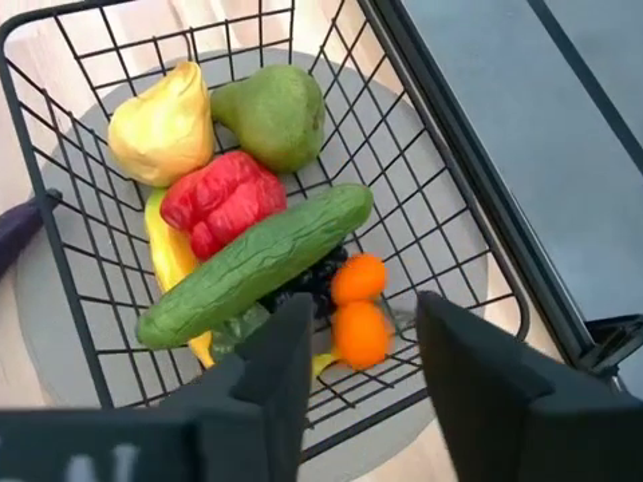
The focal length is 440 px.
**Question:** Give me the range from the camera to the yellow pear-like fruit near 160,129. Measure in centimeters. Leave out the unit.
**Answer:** 28.3

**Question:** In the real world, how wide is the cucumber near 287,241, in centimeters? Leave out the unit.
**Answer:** 3.4

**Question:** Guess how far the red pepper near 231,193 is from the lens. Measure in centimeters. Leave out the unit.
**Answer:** 26.7

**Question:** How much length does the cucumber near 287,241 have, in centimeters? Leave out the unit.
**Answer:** 15.3

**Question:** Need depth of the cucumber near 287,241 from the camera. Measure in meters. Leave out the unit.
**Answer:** 0.241

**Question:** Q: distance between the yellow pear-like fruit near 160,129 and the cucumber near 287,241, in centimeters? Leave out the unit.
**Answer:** 12.2

